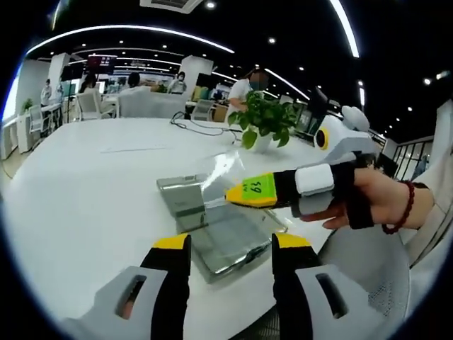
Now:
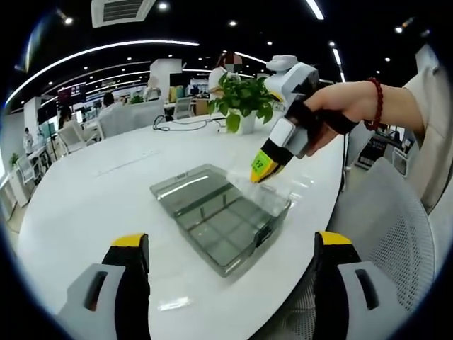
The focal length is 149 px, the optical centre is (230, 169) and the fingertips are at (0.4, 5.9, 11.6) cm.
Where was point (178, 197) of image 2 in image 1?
[182, 198]
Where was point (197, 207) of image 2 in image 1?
[199, 212]
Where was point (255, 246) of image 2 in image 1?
[245, 262]
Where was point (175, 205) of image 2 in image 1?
[178, 205]
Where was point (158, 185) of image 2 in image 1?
[166, 180]
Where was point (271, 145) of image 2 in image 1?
[287, 180]
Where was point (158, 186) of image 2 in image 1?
[165, 181]
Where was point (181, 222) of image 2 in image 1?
[181, 222]
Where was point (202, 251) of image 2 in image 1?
[195, 253]
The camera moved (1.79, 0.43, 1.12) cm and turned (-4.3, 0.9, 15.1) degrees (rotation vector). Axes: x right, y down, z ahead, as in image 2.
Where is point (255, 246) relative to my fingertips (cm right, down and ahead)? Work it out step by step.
Same point in image 1: (245, 262)
Lens distortion: too large to triangulate
Depth ≈ 18.4 cm
Right of the camera ≈ 3.6 cm
Down from the camera ≈ 10.6 cm
From the fingertips = (right, down, depth) - fingertips = (3.6, 10.6, 18.4) - (0.4, 5.9, 11.6) = (3.2, 4.7, 6.8) cm
Between the fingers? no
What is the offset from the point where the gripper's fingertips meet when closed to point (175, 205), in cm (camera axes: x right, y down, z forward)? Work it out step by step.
Same point in image 1: (178, 205)
Lens distortion: too large to triangulate
Depth ≈ 24.2 cm
Right of the camera ≈ -9.5 cm
Down from the camera ≈ 6.3 cm
From the fingertips = (right, down, depth) - fingertips = (-9.5, 6.3, 24.2) - (0.4, 5.9, 11.6) = (-9.9, 0.4, 12.6) cm
Between the fingers? no
